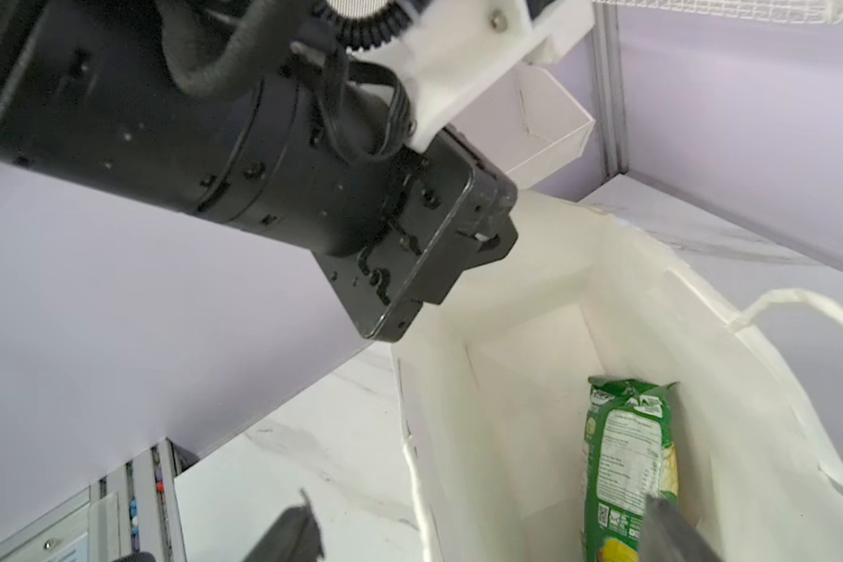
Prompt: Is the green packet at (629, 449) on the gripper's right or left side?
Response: Right

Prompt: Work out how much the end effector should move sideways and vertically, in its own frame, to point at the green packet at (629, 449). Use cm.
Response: 11.2 cm right / 21.6 cm down

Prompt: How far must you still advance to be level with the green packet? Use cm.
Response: About 20.5 cm

